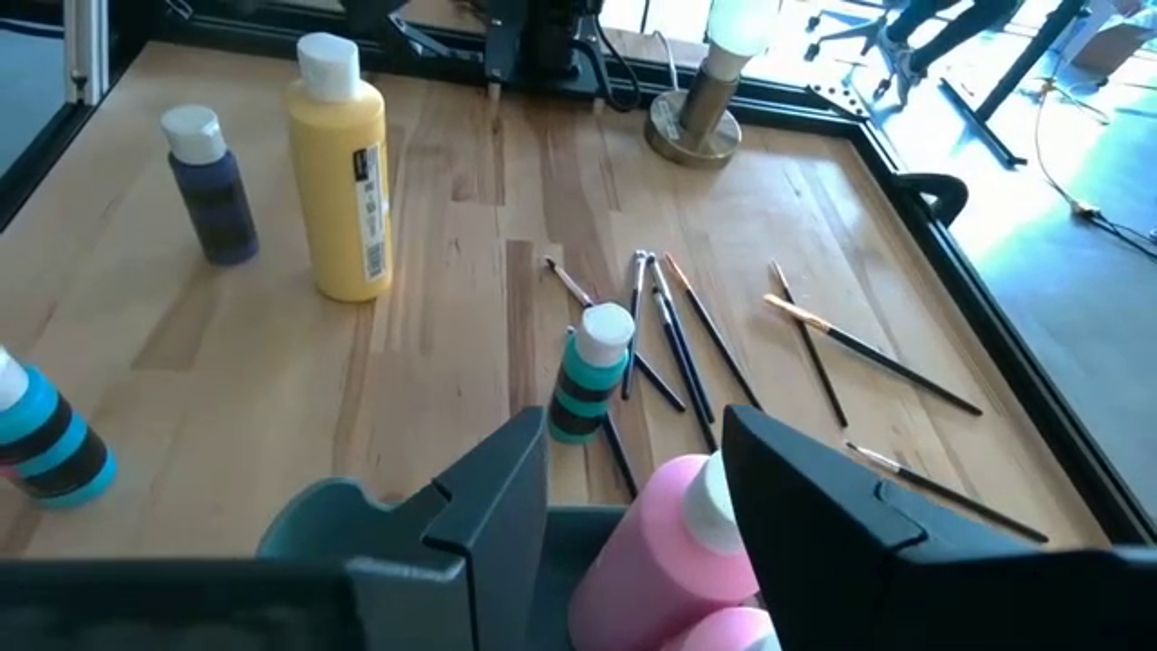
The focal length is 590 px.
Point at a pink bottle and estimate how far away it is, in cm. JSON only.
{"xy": [669, 575], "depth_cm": 18.0}
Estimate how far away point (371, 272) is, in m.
0.37
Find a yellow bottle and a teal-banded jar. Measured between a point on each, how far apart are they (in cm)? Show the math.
Yellow bottle: at (335, 105), depth ≈ 28.9 cm
Teal-banded jar: at (597, 344), depth ≈ 28.8 cm
Gap across the image ≈ 17.6 cm
Depth gap = 28.9 - 28.8 = 0.1 cm
Total distance = √(gap across the image² + depth gap²) = √(17.6² + 0.1²) = 17.6 cm
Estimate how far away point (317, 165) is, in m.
0.30
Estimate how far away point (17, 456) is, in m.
0.24
